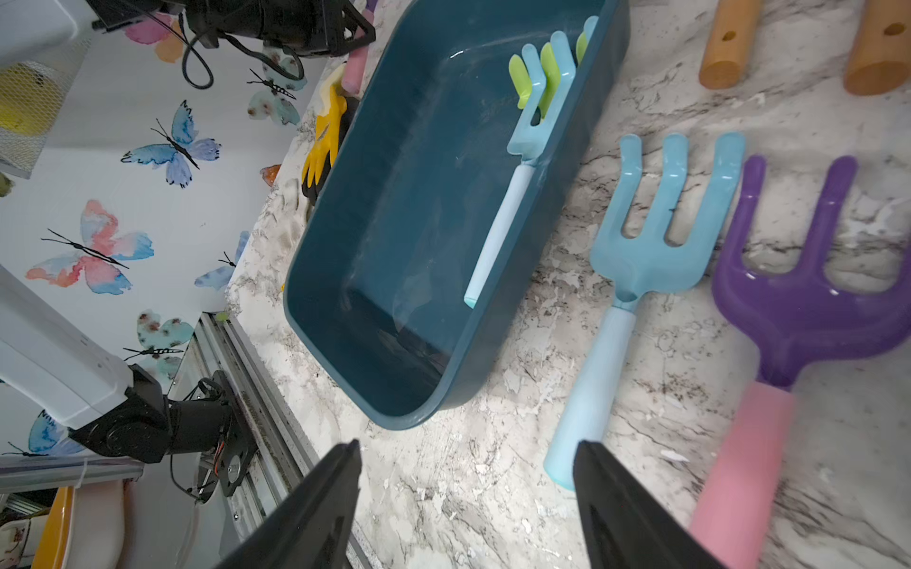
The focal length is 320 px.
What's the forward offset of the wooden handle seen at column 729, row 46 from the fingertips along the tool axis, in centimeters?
16.1 cm
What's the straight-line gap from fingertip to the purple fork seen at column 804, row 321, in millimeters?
176 mm
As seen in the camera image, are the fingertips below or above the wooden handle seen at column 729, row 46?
below
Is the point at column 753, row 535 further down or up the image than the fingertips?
down
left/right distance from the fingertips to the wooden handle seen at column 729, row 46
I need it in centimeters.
15.6 cm to the right
